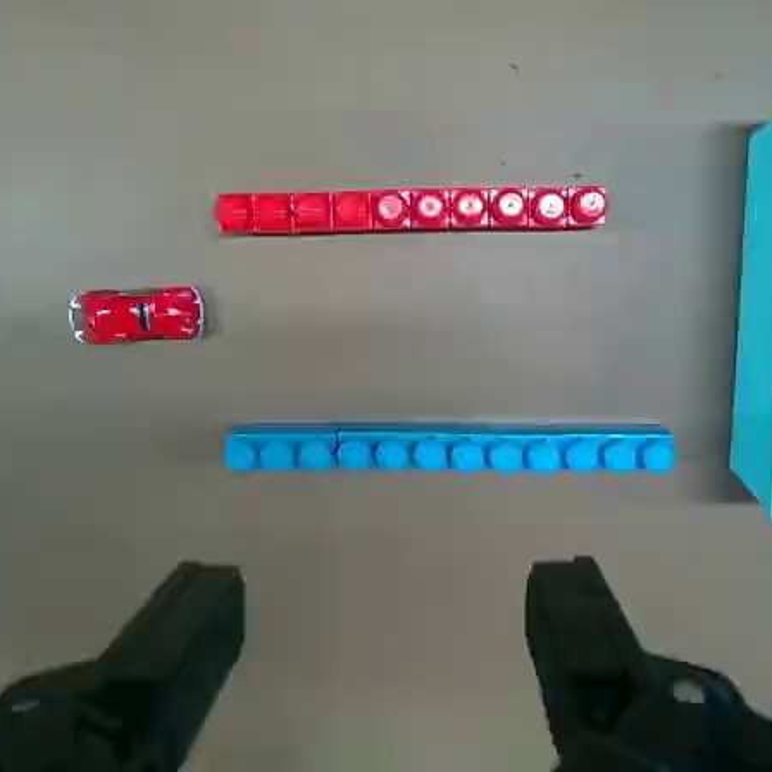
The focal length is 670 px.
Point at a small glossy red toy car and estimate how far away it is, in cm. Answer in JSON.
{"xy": [105, 316], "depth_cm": 55.3}
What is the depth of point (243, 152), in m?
0.564
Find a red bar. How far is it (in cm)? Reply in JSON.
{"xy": [466, 207], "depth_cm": 52.0}
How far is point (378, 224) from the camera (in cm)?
52.9
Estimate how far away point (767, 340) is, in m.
0.529
